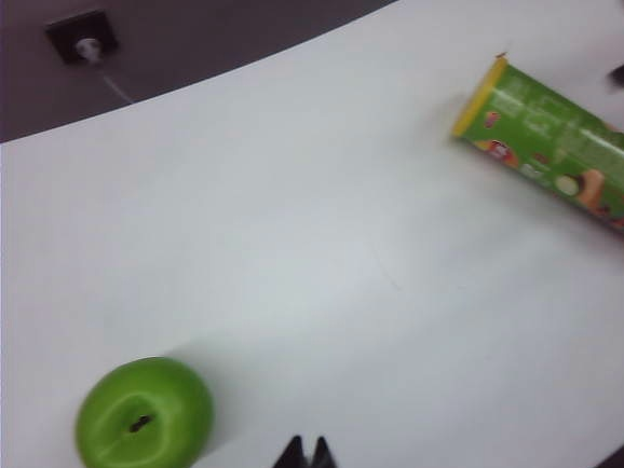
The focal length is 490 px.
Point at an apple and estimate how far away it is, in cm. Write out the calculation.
Location: (145, 420)
Opposite edges: (100, 380), (187, 467)
Apparent size = √((187 − 100)² + (467 − 380)²) = 123 px
True size ≈ 7.4 cm
Distance = focal length × true size ÷ apparent size = 490 × 7.4 ÷ 123 = 29.5 cm
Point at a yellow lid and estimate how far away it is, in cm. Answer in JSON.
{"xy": [490, 80], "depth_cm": 38.1}
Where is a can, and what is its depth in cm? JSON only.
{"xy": [516, 119], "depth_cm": 38.2}
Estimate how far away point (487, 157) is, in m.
0.442
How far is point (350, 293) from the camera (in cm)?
39.2
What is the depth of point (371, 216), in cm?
41.1
